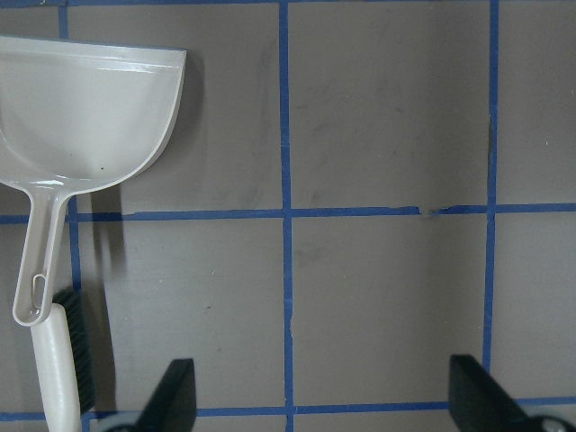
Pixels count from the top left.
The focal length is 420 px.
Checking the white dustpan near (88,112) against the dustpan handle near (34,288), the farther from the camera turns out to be the white dustpan.
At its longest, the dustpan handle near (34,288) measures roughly 12.7 cm.
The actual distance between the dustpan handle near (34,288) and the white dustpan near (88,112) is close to 19.7 cm.
